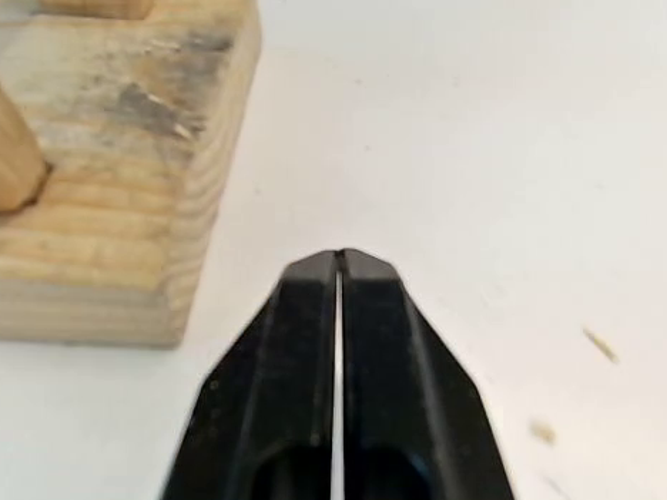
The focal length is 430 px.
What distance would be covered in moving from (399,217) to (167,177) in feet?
0.218

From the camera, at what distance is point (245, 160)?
5.52 inches

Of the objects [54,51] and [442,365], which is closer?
[442,365]

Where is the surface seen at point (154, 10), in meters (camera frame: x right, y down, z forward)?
(-0.069, -0.092, 0.164)

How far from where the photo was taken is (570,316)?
11.9 cm

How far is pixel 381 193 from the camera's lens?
13.6 centimetres

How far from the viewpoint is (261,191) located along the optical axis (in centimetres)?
13.2

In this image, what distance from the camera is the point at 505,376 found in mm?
109

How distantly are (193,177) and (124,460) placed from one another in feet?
0.222

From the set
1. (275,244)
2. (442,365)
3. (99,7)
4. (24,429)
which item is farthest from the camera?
(99,7)

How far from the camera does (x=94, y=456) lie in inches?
3.55

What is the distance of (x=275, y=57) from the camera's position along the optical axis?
0.174 m

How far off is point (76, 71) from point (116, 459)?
11.8cm

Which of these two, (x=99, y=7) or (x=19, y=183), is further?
(x=99, y=7)

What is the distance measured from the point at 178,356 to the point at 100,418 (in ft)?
0.065

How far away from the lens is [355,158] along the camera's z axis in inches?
5.66

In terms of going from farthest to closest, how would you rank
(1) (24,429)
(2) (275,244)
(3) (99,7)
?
1. (3) (99,7)
2. (2) (275,244)
3. (1) (24,429)

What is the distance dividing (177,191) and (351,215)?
0.049 metres

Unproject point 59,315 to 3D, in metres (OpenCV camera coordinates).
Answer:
(-0.063, 0.015, 0.099)

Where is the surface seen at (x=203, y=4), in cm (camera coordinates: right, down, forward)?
(-5.1, -9.6, 16.8)

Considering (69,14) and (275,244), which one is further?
(69,14)

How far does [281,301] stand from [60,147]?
0.275ft

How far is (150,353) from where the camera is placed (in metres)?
0.102
